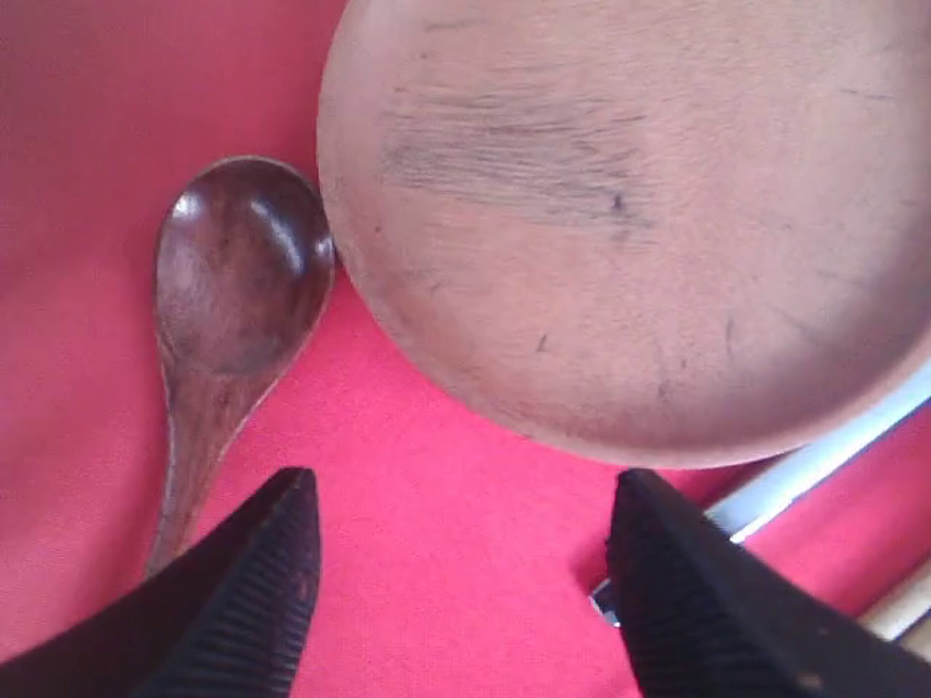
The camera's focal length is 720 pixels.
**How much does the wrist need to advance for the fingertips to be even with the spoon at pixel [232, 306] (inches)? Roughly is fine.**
2 inches

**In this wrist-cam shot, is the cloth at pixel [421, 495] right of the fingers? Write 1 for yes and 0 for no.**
0

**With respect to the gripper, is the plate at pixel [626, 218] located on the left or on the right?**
right

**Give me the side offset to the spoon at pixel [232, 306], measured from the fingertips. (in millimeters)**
54 millimeters to the left

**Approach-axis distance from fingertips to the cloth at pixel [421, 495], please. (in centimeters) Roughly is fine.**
4 centimeters

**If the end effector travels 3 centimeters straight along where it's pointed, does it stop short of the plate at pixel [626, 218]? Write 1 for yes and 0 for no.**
1

